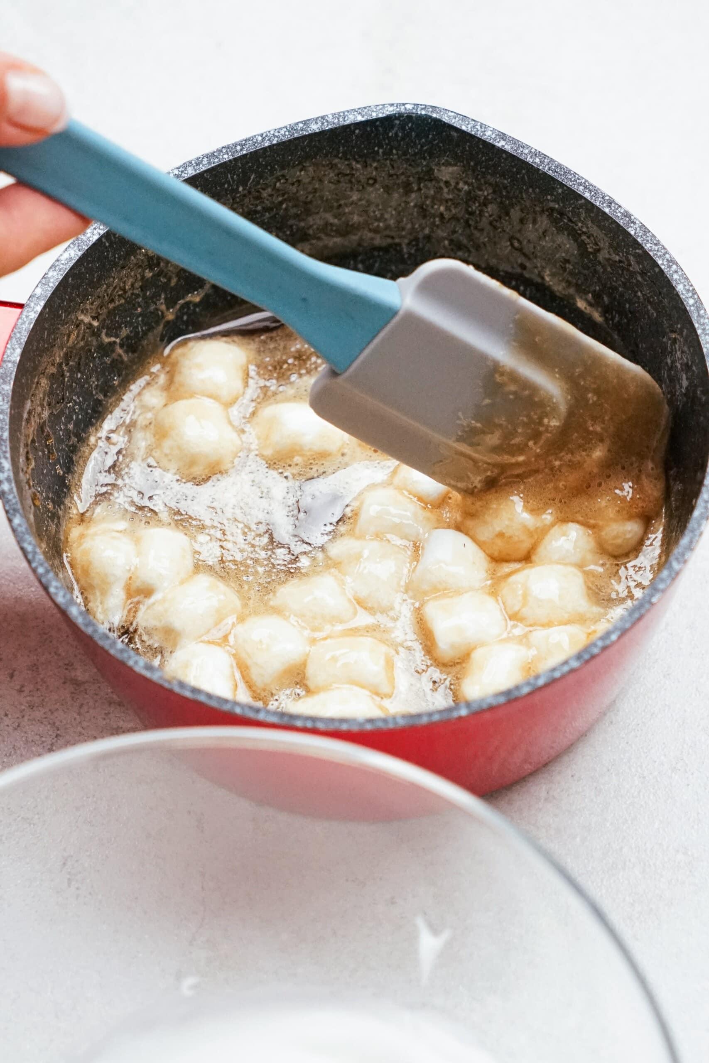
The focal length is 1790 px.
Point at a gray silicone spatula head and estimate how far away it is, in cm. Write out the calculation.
Location: (483, 384)
Endpoints: (323, 371), (664, 403)
Apparent span = √((664 - 323)² + (403 - 371)²) = 342 px
Physical span ≈ 7.6 cm
Depth = focal length × physical span / apparent span = 1790 × 7.6 / 342 = 39.8 cm
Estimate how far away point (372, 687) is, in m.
0.39
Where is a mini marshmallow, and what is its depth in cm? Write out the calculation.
Location: (188, 611)
Endpoints: (143, 630), (234, 591)
Apparent span = √((234 - 143)² + (630 - 591)²) = 99 px
Physical span ≈ 2.2 cm
Depth = focal length × physical span / apparent span = 1790 × 2.2 / 99 = 39.8 cm
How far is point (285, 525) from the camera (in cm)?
42.3
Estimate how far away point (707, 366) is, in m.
0.38
